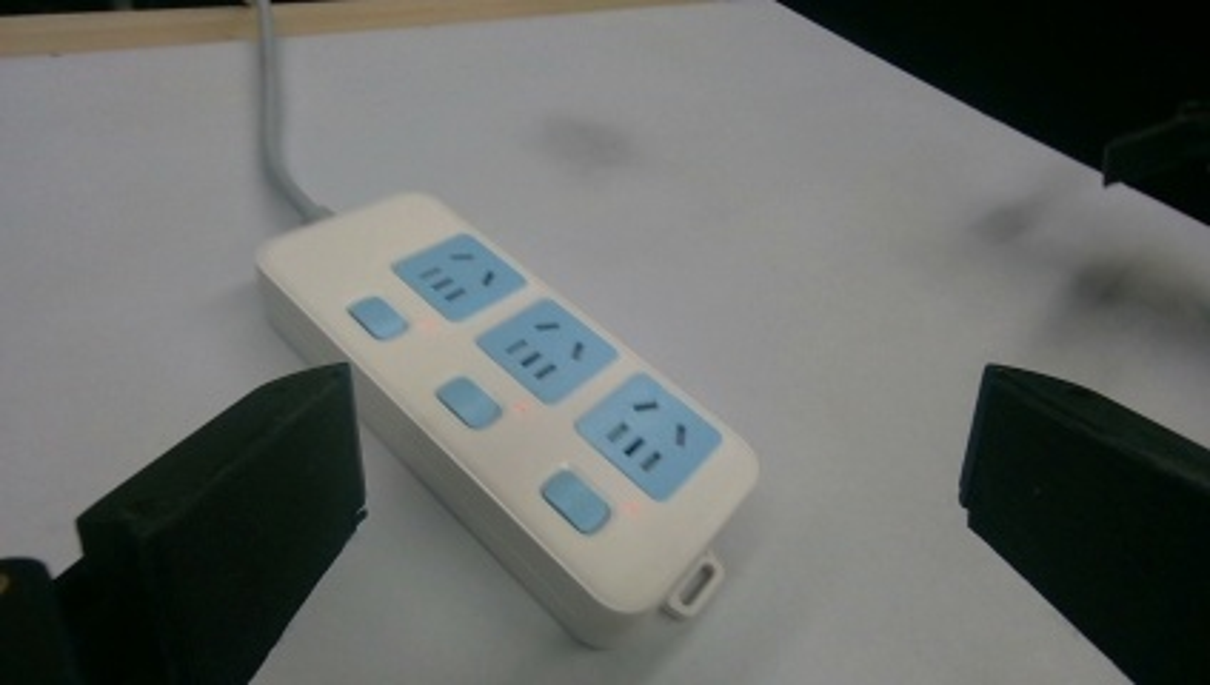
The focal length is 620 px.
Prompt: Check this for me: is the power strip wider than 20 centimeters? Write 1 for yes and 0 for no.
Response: 0

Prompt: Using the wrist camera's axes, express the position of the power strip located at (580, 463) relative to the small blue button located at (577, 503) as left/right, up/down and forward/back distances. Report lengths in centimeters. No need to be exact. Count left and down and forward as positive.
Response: (0, -1, 1)

